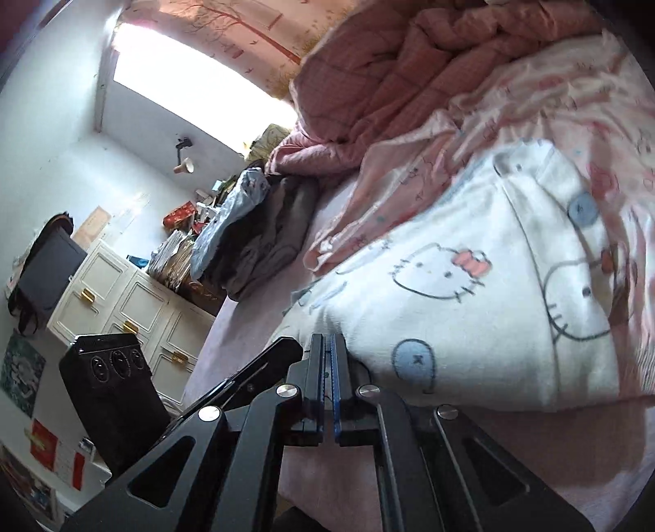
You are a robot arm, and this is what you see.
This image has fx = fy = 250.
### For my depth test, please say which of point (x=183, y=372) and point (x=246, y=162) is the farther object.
Point (x=246, y=162).

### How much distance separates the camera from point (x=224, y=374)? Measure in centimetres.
41.4cm.

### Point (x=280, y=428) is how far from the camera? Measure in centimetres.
6.4cm.

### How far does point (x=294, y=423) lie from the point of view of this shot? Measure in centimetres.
6.8cm.

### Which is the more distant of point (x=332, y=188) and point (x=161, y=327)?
Point (x=161, y=327).

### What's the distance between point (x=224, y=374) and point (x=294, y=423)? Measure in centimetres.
41.3cm.

